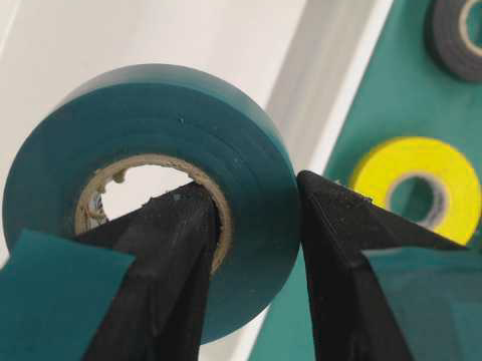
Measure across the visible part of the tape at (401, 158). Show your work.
Real size: about 7.4 cm
Edge pixels: (368, 154), (481, 206)
Size in the image = sqrt((481 - 368)^2 + (206 - 154)^2) = 124 px
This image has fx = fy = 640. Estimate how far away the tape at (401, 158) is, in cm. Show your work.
Distance from the camera = focal length * real size / size in the image = 640 * 7.4 / 124 = 38.2 cm
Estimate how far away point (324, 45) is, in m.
0.38
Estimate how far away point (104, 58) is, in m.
0.38
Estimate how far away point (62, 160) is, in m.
0.14
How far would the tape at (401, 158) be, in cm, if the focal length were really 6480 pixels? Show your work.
Distance from the camera = focal length * real size / size in the image = 6480 * 7.4 / 124 = 386.7 cm
